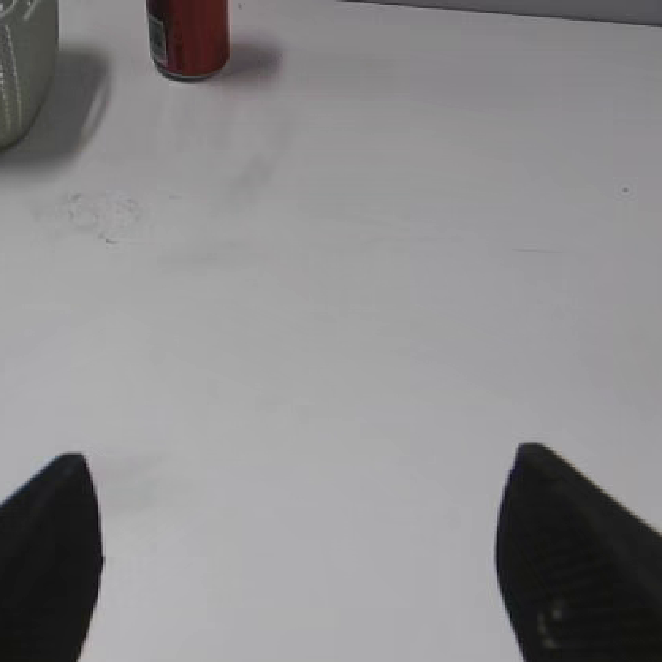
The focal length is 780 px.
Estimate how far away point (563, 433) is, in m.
0.38
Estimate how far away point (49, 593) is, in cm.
9.7
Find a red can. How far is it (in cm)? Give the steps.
Location: (190, 46)
Edge pixels: (151, 40), (228, 40)
Size in the image = 228 - 151 = 77 px
True size ~ 5.3 cm
Distance = focal length * true size / size in the image = 780 * 5.3 / 77 = 53.7 cm
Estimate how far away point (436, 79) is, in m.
0.56
